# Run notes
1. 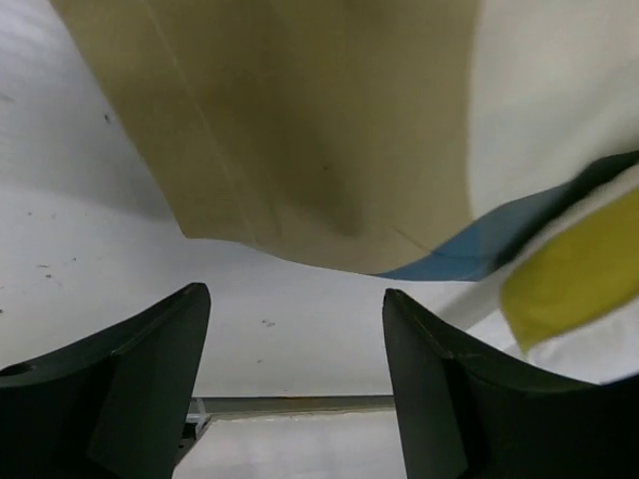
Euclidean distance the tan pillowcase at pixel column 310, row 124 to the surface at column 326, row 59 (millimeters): 21
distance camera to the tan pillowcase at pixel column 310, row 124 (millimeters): 138
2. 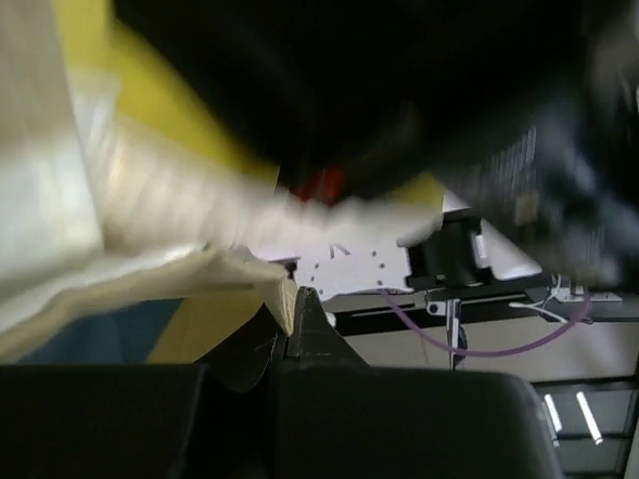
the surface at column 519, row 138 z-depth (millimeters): 108
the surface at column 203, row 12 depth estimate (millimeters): 103
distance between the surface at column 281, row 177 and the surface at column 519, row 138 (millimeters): 68
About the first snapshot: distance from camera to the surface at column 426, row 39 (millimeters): 127
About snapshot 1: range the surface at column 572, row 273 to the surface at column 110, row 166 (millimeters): 200
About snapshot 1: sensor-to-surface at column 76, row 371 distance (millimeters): 71
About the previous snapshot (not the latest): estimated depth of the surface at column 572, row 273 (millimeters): 200
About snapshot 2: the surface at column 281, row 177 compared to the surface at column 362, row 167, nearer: surface at column 362, row 167
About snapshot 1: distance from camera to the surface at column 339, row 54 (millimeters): 123
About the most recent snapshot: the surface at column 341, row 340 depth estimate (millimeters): 93
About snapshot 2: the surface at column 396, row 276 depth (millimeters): 495
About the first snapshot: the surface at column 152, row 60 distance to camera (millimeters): 112
